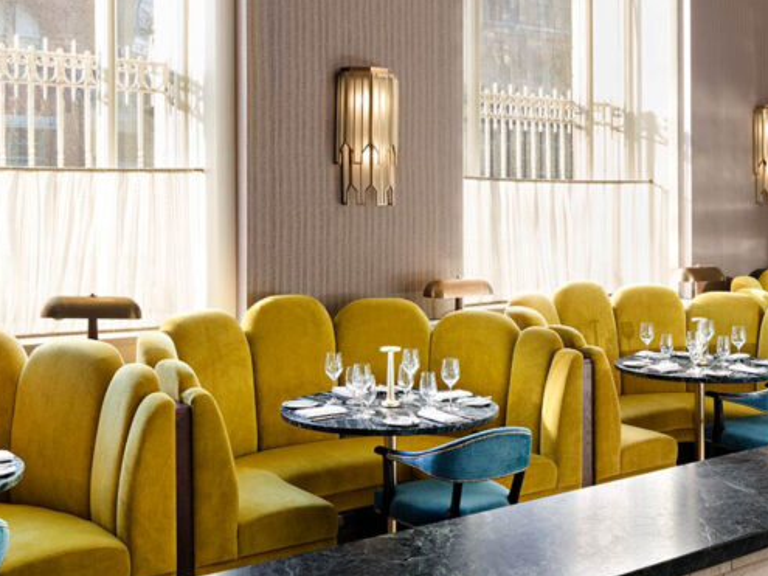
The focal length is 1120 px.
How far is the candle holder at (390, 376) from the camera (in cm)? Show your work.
Edge pixels: (390, 345), (390, 407)
Physical size ≈ 26.5 cm
Size in pixels = 407 − 345 = 62 px
Distance = focal length × physical size ÷ size in pixels = 1120 × 26.5 ÷ 62 = 478.7 cm
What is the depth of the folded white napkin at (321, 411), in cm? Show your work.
Edge pixels: (299, 415), (345, 406)
Physical size ≈ 19.1 cm
Size in pixels = √((345 − 299)² + (415 − 406)²) = 47 px
Distance = focal length × physical size ÷ size in pixels = 1120 × 19.1 ÷ 47 = 455.1 cm
